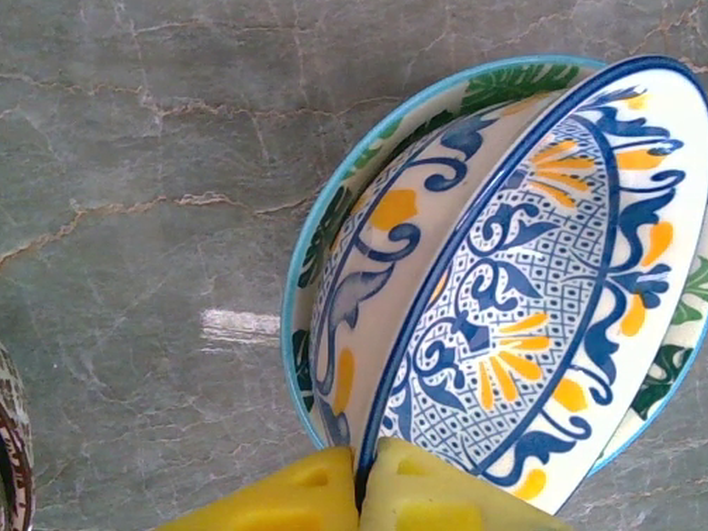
Input: the camera and pixel x=694, y=288 less than 6.3 cm apart? Reply YES or NO.
Output: NO
Input: the camera and pixel x=701, y=306 less than 21 cm apart? Reply YES or NO.
Output: YES
Input: the camera and pixel x=604, y=196 less than 30 cm apart? Reply YES or NO.
Output: YES
